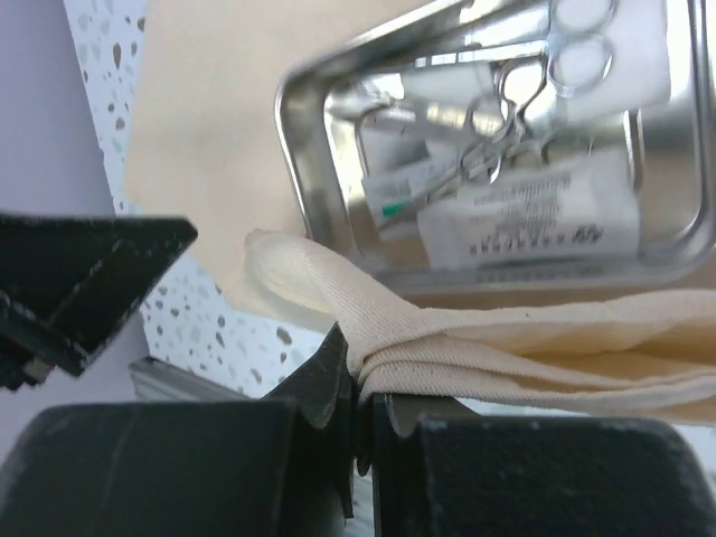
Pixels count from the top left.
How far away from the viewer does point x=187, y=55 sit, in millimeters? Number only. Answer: 390
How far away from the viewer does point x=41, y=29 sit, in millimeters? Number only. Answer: 495
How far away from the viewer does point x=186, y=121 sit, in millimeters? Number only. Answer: 418
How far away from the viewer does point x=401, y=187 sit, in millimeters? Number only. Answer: 307
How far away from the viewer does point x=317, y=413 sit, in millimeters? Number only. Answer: 72
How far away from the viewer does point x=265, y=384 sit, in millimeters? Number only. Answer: 480
